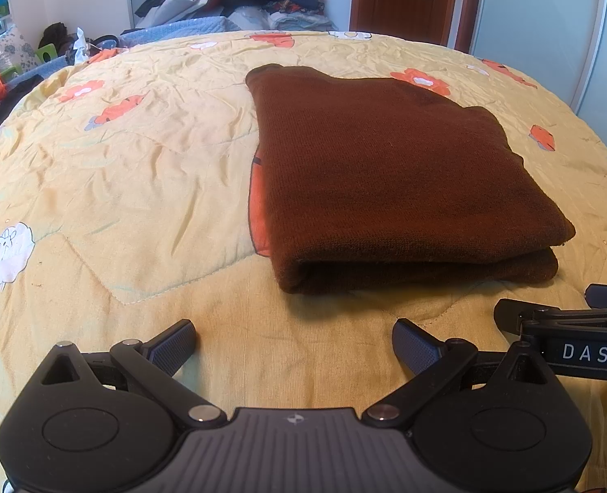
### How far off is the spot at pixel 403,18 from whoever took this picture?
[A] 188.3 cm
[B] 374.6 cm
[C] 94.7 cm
[A] 188.3 cm

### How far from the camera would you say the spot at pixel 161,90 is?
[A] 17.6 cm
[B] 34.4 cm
[B] 34.4 cm

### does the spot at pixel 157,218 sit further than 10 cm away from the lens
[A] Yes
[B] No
[A] Yes

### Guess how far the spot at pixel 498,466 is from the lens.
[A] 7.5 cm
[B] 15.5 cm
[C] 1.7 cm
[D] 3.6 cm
[D] 3.6 cm

